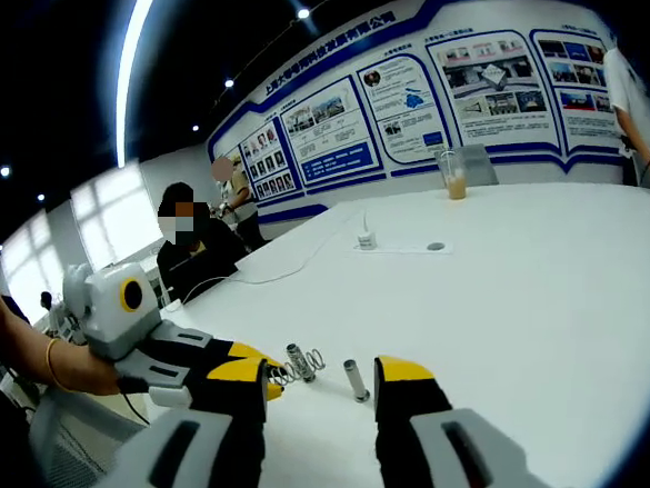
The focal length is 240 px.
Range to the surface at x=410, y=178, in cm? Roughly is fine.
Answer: 214 centimeters
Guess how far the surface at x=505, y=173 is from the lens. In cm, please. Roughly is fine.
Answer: 151 centimeters
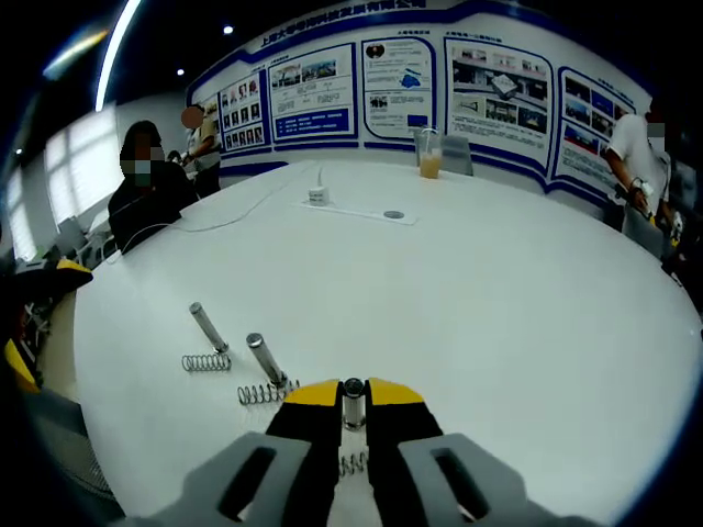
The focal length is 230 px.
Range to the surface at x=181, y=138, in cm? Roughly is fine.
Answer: 288 centimeters
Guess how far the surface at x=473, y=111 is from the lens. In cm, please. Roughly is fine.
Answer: 138 centimeters
